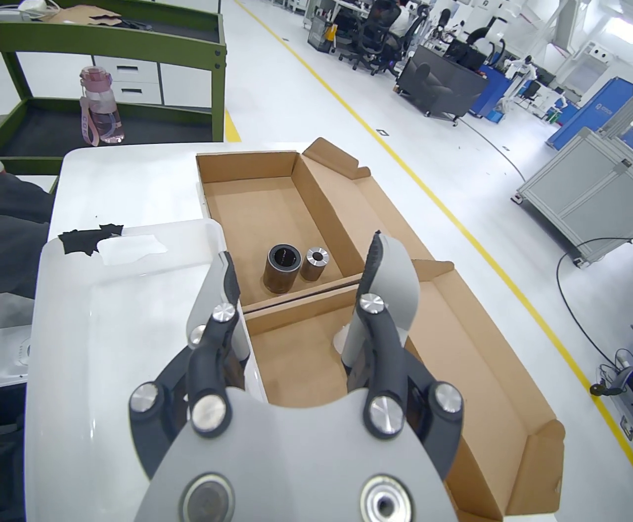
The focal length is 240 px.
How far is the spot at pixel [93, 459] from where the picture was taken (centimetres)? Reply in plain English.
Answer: Depth: 22.8 centimetres.
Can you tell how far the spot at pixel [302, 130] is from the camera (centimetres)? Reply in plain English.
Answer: It's roughly 193.2 centimetres from the lens.
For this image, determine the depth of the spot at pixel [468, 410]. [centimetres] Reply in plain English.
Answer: The camera is 30.3 centimetres from the spot at pixel [468, 410].
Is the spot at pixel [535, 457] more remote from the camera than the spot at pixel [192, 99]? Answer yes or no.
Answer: No
